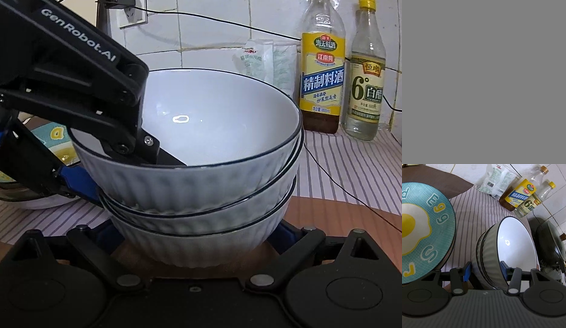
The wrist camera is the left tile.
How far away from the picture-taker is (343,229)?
15.0 cm

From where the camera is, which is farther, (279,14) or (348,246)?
(279,14)

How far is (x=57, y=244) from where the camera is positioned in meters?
0.07

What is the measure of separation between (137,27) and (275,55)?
12.54 inches

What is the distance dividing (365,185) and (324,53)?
0.21 meters

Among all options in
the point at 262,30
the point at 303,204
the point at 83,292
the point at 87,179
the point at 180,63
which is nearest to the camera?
the point at 83,292

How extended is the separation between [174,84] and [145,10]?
40.1 centimetres

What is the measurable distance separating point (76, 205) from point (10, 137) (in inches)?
3.97

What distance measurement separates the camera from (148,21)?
0.42 m

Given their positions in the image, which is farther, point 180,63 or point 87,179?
point 180,63

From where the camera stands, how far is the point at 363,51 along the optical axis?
0.25 metres

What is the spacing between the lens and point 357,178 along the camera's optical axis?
0.21 metres

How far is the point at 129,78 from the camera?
8.8cm

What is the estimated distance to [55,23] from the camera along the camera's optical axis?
0.06 meters

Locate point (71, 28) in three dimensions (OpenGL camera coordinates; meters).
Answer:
(-0.052, 0.055, -0.068)

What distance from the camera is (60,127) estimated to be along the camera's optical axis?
28.9 centimetres

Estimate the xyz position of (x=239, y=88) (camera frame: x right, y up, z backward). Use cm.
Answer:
(2.6, 5.0, -14.1)

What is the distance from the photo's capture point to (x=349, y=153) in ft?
0.88

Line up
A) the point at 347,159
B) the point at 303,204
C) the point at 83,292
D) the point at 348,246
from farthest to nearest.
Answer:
the point at 347,159 → the point at 303,204 → the point at 348,246 → the point at 83,292

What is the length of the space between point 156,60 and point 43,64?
0.45 meters

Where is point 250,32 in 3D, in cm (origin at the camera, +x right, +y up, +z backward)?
(9.5, 24.9, -36.7)

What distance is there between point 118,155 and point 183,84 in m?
0.07

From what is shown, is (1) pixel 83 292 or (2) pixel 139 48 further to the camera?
(2) pixel 139 48
